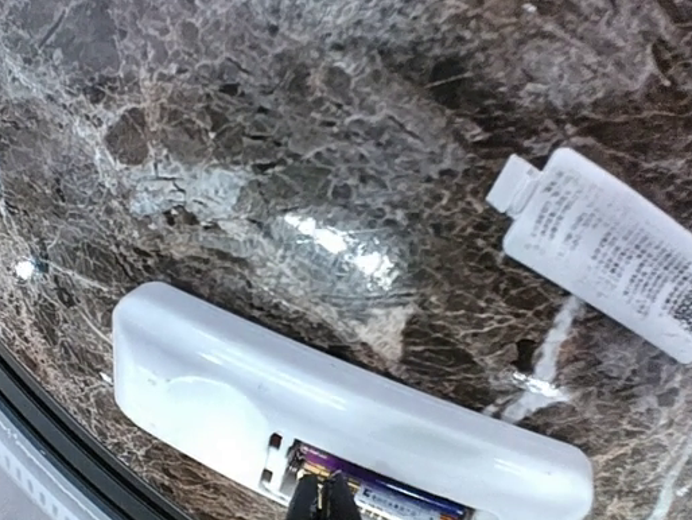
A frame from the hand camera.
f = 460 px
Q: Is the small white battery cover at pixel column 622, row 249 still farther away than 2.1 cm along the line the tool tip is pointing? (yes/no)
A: No.
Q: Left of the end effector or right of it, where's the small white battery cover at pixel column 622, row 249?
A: Right.
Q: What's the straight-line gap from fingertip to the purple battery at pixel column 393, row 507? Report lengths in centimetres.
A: 1.8 cm.
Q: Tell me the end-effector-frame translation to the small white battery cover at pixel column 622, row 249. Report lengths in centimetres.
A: Right 6.0 cm / up 5.5 cm / forward 0.9 cm.
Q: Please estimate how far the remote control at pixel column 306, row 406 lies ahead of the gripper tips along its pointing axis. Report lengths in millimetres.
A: 12 mm.
